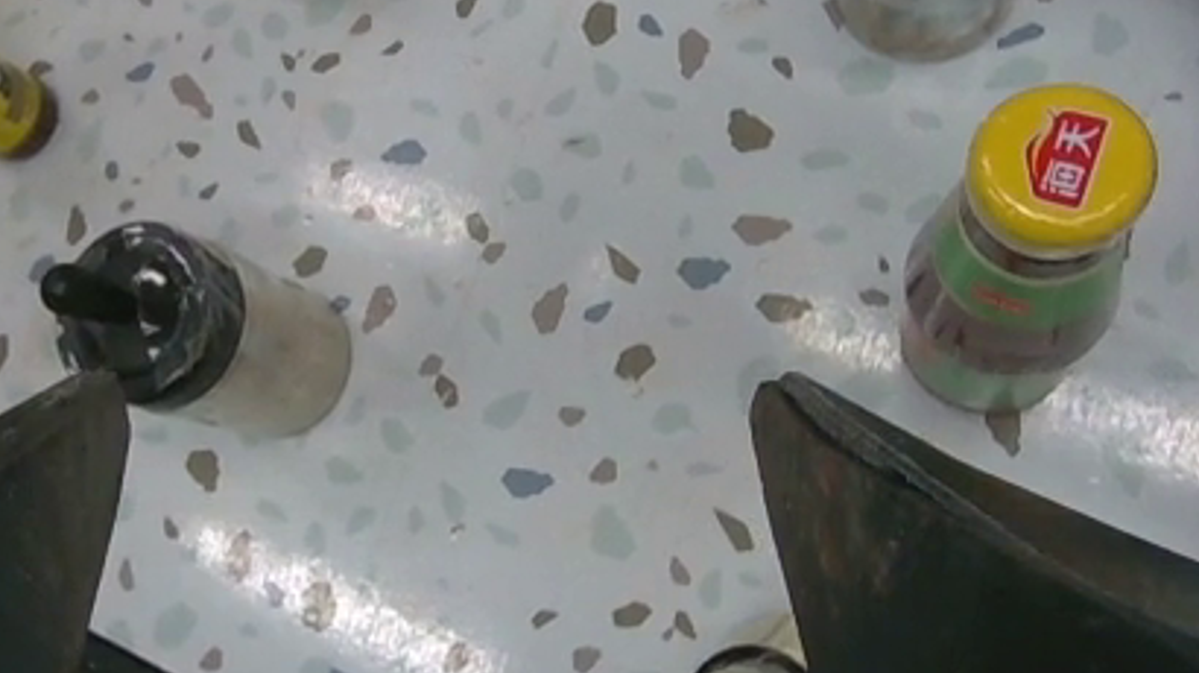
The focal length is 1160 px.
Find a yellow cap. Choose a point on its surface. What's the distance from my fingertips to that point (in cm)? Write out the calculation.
Where the fingertips would meet: at (433, 396), depth ≈ 14.9 cm
Yellow cap: at (1060, 159), depth ≈ 21.9 cm
Ahead = object depth - fingertip depth = 21.9 - 14.9 = 7.0 cm
Right of the fingertips ≈ 11.9 cm
Down from the fingertips ≈ -3.7 cm
Straight-line distance = √(ahead² + right² + down²) = √(7.0² + 11.9² + (-3.7)²) = 14.3 cm
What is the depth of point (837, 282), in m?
0.41
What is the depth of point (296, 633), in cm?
45.3
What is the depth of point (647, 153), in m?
0.45
